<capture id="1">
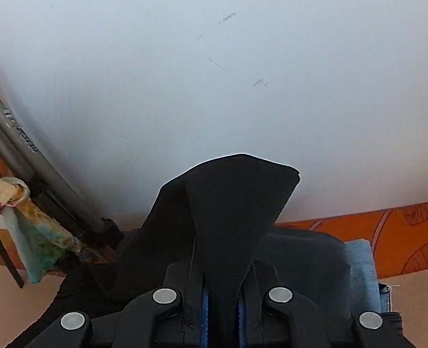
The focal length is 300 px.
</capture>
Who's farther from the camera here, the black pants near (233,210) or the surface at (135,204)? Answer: the surface at (135,204)
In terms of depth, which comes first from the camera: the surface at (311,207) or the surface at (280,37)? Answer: the surface at (280,37)
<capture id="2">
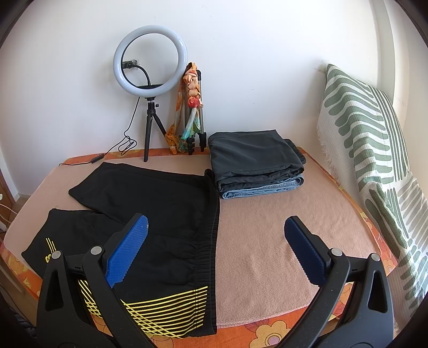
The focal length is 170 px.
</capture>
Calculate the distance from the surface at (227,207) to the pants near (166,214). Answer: approximately 5.5 inches
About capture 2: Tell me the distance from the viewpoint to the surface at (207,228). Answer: approximately 11.8 inches
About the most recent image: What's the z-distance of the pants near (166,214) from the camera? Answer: approximately 13.2 inches
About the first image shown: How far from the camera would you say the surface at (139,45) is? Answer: approximately 7.6 inches
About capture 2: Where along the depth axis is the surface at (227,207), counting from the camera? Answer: approximately 14.8 inches
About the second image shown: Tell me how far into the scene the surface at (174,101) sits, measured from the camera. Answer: approximately 22.3 inches
